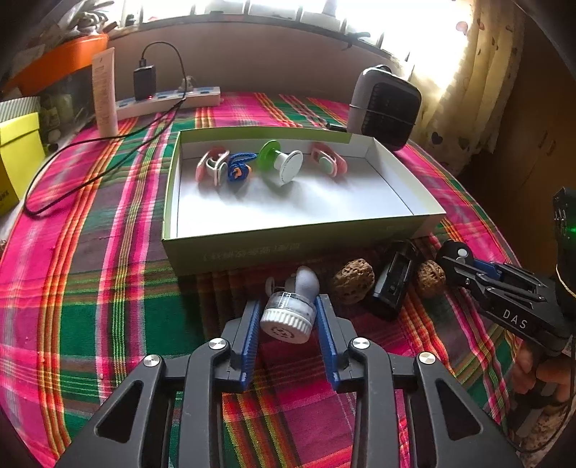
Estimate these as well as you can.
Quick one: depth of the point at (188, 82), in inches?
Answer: roughly 12.3 inches
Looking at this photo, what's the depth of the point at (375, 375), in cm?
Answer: roughly 5.9 centimeters
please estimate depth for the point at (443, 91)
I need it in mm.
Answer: roughly 491 millimeters
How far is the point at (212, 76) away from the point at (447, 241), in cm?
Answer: roughly 60.5 centimeters
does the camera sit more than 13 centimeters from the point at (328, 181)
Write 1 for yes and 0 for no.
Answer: 1
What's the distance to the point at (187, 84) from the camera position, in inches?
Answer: roughly 11.9 inches
